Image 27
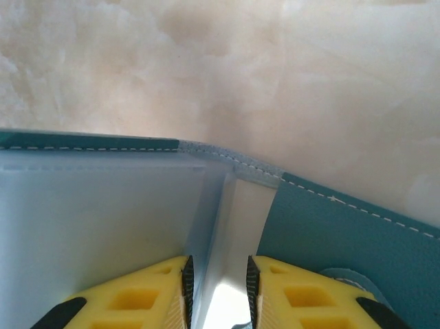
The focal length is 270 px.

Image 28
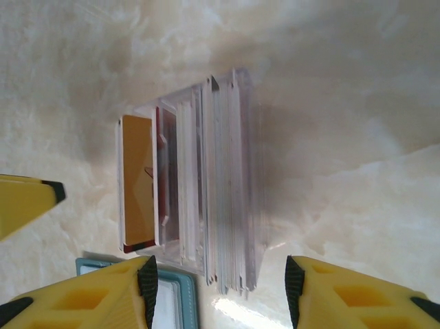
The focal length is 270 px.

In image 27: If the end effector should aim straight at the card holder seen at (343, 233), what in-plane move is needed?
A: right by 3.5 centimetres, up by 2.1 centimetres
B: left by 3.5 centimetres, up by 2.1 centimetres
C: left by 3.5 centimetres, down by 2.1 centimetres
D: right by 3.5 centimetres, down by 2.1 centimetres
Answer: A
